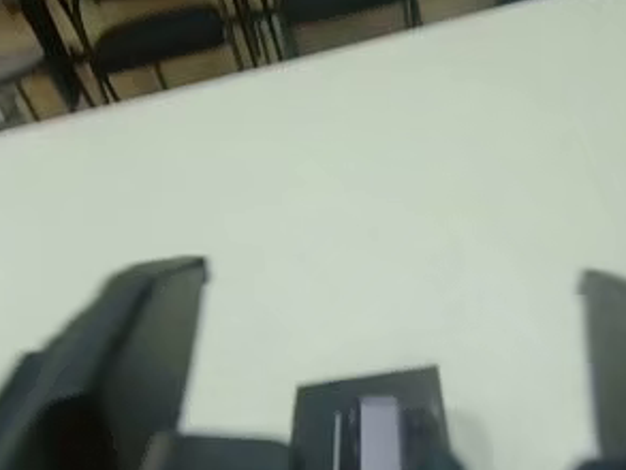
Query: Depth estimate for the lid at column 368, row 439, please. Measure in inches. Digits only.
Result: 7.7
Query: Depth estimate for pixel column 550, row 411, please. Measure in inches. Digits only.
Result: 8.5
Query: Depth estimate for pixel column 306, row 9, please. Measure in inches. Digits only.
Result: 94.7
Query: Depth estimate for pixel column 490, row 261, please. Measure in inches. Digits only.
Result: 11.9
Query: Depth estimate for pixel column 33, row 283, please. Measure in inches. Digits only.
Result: 15.4
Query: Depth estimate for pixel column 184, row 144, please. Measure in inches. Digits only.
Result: 20.7
